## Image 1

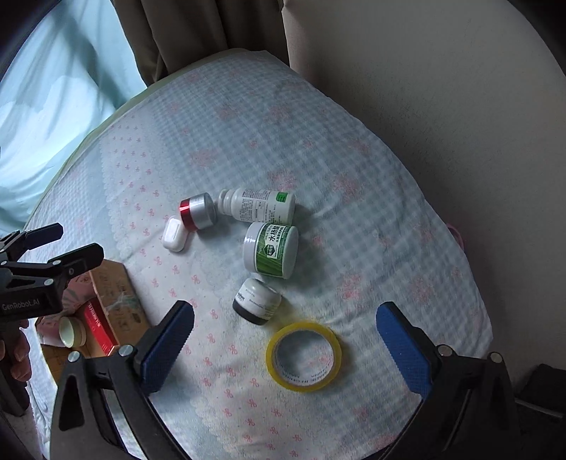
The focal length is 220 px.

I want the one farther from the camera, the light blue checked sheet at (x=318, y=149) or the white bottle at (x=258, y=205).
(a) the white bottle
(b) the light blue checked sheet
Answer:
(b) the light blue checked sheet
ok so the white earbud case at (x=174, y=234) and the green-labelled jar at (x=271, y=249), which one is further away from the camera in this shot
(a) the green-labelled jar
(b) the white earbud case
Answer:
(b) the white earbud case
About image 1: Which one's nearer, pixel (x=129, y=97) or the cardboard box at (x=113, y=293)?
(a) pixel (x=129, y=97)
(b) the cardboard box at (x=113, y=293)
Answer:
(b) the cardboard box at (x=113, y=293)
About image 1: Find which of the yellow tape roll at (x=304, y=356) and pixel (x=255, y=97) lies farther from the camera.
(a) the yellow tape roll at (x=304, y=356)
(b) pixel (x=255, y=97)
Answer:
(b) pixel (x=255, y=97)
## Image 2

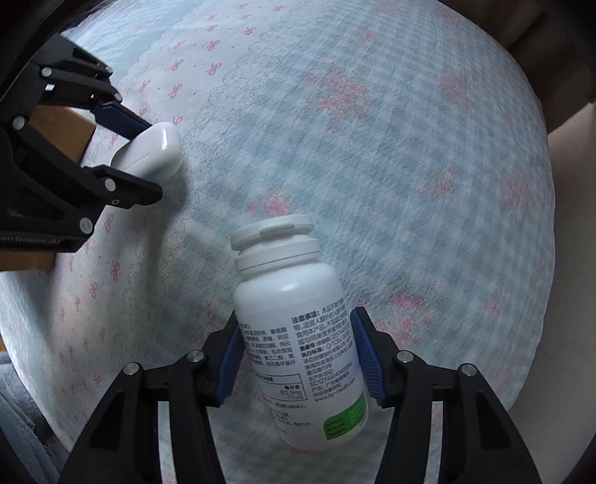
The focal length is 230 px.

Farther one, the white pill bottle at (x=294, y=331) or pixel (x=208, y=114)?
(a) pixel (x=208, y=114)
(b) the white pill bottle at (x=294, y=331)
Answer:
(a) pixel (x=208, y=114)
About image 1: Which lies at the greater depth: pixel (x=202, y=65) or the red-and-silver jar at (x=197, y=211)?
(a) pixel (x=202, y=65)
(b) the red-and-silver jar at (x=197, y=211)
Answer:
(a) pixel (x=202, y=65)
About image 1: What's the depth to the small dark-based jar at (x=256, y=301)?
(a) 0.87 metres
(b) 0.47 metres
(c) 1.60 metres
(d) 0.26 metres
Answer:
(d) 0.26 metres
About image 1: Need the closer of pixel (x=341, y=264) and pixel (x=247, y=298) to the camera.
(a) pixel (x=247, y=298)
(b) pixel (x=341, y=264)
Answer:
(a) pixel (x=247, y=298)
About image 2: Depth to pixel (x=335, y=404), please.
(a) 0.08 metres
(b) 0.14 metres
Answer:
(a) 0.08 metres
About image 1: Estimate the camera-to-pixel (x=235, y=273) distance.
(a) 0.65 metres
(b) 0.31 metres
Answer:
(b) 0.31 metres
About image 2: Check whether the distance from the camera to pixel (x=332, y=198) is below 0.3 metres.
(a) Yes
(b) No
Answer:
(a) Yes
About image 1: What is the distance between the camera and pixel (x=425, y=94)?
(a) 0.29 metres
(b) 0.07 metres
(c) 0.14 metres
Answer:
(a) 0.29 metres
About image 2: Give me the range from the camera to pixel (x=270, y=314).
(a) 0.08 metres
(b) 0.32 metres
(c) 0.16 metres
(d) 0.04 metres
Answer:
(a) 0.08 metres
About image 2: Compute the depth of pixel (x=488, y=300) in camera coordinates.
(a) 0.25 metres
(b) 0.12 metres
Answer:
(b) 0.12 metres
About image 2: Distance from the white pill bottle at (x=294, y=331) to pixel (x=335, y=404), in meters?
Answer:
0.04 metres
